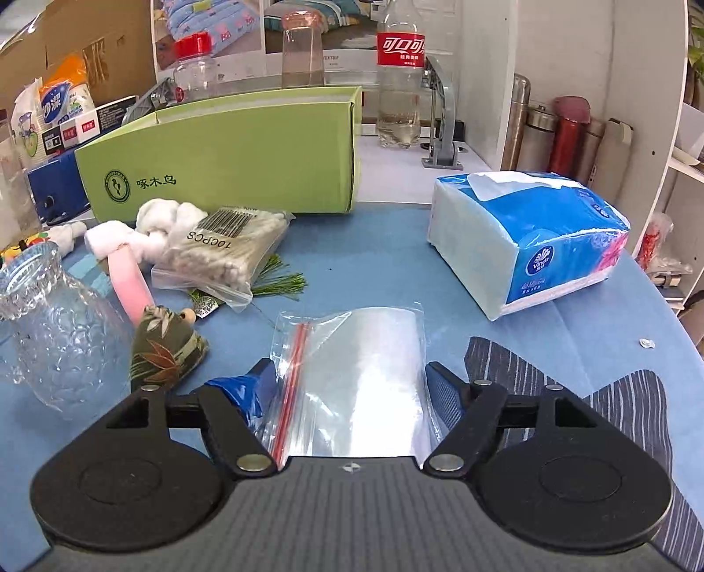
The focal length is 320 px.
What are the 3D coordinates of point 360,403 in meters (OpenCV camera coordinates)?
(0.003, 0.048, 0.131)

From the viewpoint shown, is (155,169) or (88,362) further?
(155,169)

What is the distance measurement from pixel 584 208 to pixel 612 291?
87 mm

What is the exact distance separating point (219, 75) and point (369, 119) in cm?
26.6

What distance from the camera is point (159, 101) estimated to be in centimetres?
36.6

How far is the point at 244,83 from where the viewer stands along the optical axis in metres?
0.40

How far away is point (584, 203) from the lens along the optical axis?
17.9 centimetres

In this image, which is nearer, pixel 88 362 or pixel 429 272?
pixel 88 362

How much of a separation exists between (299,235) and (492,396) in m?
0.20

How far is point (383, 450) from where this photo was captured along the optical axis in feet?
0.38

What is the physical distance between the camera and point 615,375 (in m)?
0.15

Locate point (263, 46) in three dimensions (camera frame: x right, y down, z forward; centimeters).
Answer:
(-14.3, -38.6, 40.9)

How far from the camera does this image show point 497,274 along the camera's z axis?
0.569 feet

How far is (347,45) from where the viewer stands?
419mm

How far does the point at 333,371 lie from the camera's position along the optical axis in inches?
5.68

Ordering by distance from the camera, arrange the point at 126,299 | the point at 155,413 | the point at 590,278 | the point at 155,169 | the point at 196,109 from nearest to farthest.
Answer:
1. the point at 155,413
2. the point at 126,299
3. the point at 590,278
4. the point at 155,169
5. the point at 196,109

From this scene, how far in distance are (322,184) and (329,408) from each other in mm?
167

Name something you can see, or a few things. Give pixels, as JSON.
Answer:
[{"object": "clear zip bag", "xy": [357, 374]}]
